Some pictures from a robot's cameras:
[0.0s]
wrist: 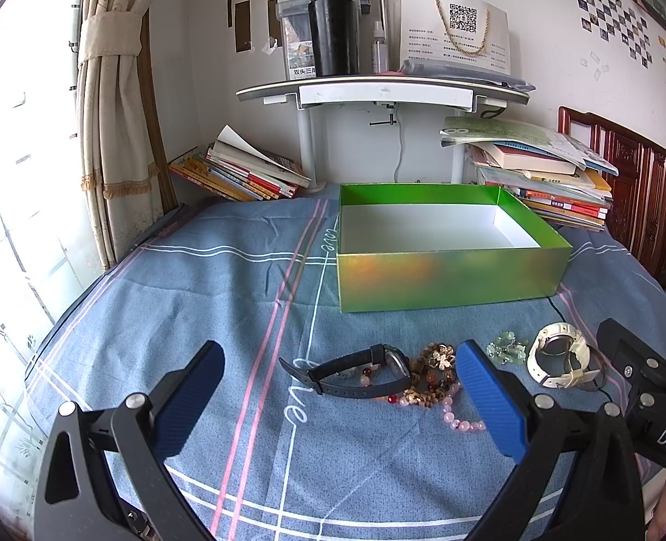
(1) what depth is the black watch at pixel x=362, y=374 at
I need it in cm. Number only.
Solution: 23.4
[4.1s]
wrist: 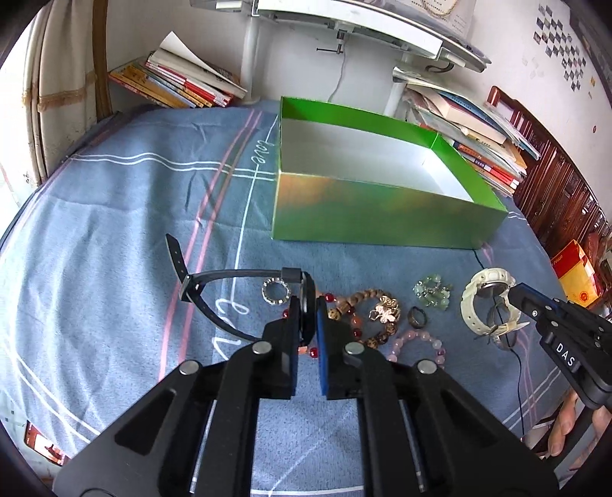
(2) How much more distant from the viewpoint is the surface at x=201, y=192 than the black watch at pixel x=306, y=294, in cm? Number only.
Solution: 11.0
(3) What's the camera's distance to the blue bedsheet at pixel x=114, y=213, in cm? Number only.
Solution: 19.6
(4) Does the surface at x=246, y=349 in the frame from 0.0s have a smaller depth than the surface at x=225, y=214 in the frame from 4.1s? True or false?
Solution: false
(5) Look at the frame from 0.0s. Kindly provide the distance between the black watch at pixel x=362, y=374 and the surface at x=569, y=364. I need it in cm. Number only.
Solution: 21.4
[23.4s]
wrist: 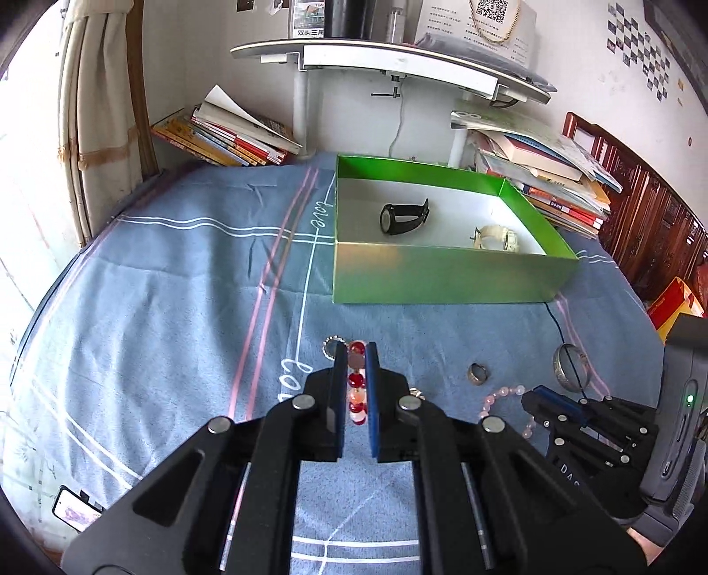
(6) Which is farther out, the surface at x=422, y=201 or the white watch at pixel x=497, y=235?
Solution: surface at x=422, y=201
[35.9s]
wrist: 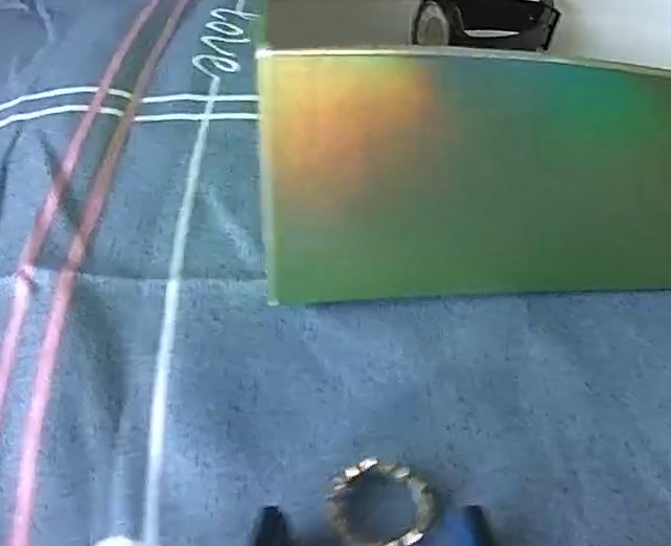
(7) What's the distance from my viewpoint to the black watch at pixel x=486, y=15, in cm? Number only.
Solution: 25.9
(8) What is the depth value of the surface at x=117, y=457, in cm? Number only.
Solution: 13.8
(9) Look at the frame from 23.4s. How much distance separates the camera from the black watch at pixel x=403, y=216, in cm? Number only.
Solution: 36.5
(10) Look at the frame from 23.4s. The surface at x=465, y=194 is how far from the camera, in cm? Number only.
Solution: 39.5
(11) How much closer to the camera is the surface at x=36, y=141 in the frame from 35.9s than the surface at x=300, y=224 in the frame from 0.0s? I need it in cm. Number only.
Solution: 25.9
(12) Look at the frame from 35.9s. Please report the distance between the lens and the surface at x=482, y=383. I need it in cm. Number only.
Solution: 15.4
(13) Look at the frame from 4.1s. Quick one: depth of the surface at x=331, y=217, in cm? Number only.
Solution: 19.5
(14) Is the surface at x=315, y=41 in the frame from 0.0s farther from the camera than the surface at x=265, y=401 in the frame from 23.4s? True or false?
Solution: true
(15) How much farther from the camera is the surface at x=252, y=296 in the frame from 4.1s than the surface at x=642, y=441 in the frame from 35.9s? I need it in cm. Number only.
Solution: 3.1
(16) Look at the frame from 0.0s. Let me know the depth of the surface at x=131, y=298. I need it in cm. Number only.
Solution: 34.0
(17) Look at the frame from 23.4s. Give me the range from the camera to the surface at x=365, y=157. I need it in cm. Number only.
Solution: 35.1
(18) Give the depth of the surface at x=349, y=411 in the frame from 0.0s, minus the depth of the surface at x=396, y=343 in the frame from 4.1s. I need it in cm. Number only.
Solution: 4.1
